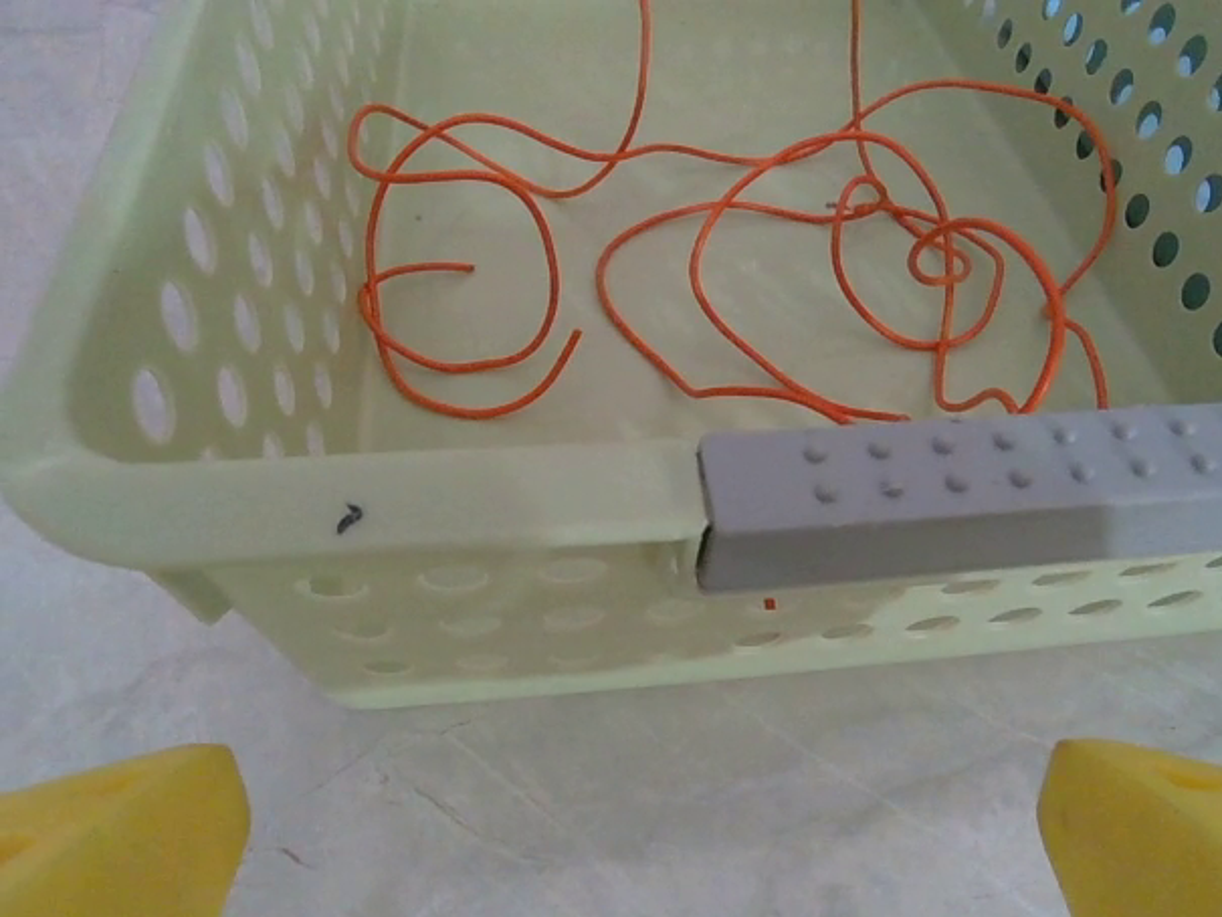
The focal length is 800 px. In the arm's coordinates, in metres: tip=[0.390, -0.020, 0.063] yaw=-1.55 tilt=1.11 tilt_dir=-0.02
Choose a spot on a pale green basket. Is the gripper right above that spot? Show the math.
Pale green basket: at (404, 505)
Where the gripper would land: (623, 872)
Gap right in the image ≈ -0.025 m
Gap up in the image ≈ 0.016 m
Image right, in the arm's axes = (cos(yaw), sin(yaw)) = (cos(-1.55), sin(-1.55)) = (0.021, -1.000)
Image up, in the arm's axes = (-sin(yaw), cos(yaw)) = (1.000, 0.021)
Move = gap right × image right + gap up × image up = -0.025 × (0.021, -1.000) + 0.016 × (1.000, 0.021) = (0.015, 0.025) m
Target = tip + move = (0.390, -0.020) + (0.015, 0.025) = (0.405, 0.005) m
Distance to move = √(0.015² + 0.025²) = 0.029 m
Lined up (within 0.02 m)? 0.029 ≥ 0.02, so no
